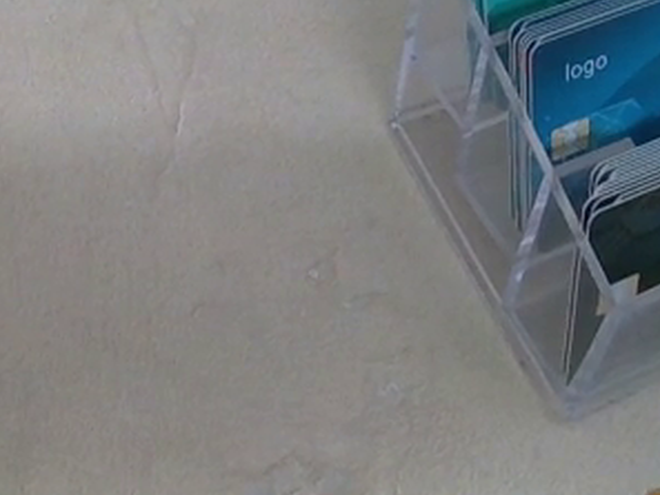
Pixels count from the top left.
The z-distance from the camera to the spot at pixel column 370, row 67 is 27 centimeters.
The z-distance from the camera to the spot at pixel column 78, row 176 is 24 centimeters.
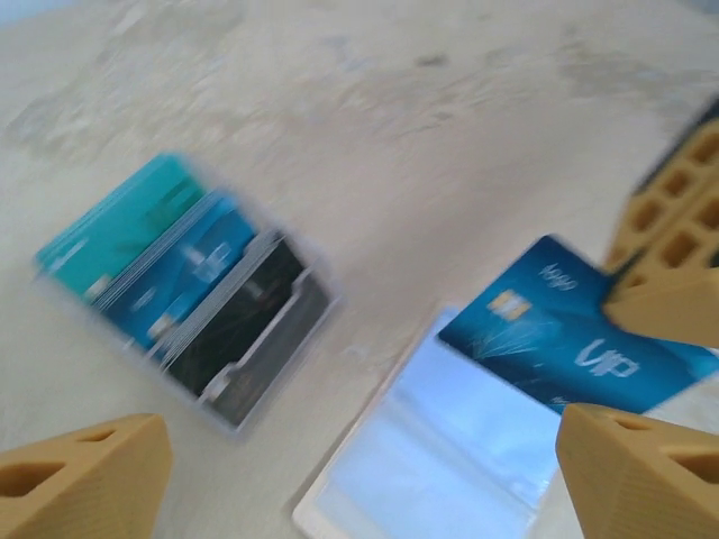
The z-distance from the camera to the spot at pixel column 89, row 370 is 25 centimeters.
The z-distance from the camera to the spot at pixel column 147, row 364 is 20 centimeters.
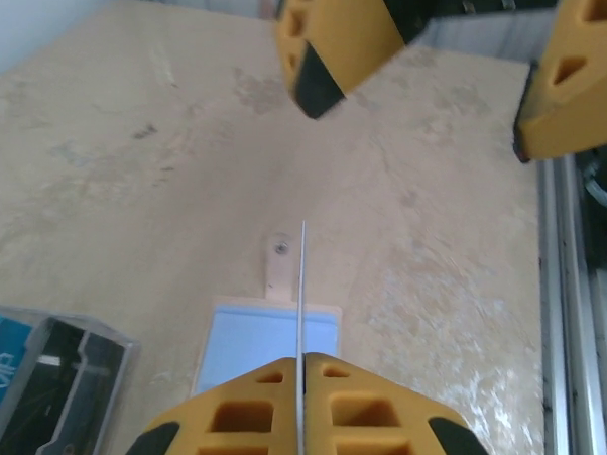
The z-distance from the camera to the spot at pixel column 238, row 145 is 45 centimeters.
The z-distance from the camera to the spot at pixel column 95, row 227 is 37 centimeters.
